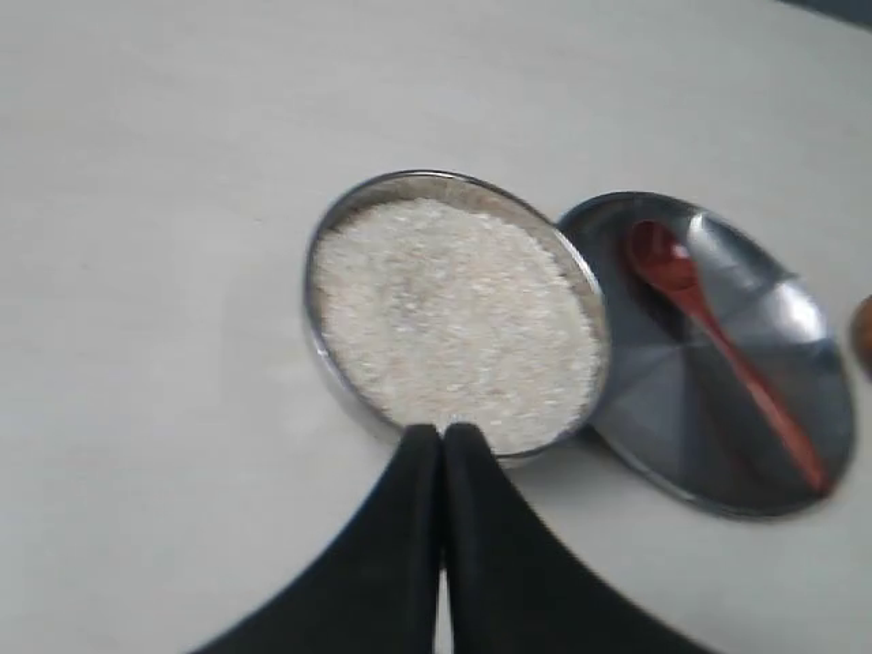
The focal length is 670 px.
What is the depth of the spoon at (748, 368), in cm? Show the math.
Physical size ≈ 16.0 cm
Edge pixels: (633, 226), (814, 449)
Size in the image = sqrt((814 - 633)^2 + (449 - 226)^2) = 287 px
Distance = focal length * physical size / size in the image = 670 * 16.0 / 287 = 37.4 cm
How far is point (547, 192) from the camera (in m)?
0.43
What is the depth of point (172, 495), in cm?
26.8
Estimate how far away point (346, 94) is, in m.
0.41
